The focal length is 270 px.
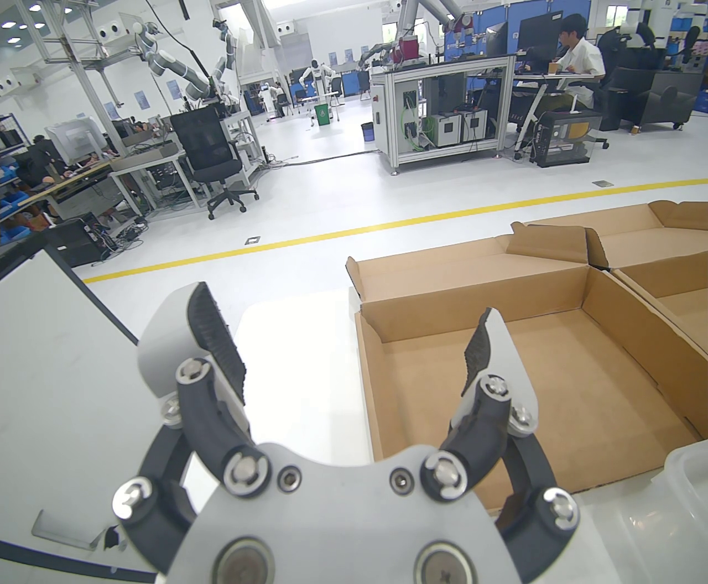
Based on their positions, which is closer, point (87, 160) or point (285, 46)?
point (87, 160)

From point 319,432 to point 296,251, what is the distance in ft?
5.952

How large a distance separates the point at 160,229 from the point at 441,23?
12.568ft

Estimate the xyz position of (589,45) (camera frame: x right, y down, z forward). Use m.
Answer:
(2.254, -2.304, 2.086)

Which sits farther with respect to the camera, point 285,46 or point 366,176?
point 285,46

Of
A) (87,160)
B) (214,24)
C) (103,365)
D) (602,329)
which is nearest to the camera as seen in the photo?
(602,329)

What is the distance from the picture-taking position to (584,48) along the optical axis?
2097 millimetres

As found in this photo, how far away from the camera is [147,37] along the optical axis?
2455mm

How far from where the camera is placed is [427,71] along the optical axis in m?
2.349

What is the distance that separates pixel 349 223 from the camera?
7.282 feet

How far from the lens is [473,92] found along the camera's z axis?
317.4cm

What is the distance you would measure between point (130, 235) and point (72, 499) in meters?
3.456

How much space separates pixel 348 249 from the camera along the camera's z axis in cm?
192.0

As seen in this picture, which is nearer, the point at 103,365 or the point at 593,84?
the point at 103,365

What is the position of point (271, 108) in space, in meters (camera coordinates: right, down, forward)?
(-1.683, -4.326, 5.943)

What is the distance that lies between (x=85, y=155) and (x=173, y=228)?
5.095ft

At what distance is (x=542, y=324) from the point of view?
350mm

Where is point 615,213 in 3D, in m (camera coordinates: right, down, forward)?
(0.569, -0.173, 0.514)

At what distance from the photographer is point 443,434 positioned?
268 mm

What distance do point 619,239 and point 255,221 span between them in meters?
2.617

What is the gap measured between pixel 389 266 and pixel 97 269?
3.156 meters

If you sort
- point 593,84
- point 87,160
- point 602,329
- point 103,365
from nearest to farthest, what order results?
point 602,329
point 103,365
point 593,84
point 87,160

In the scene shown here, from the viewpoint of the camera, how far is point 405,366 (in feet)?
1.110
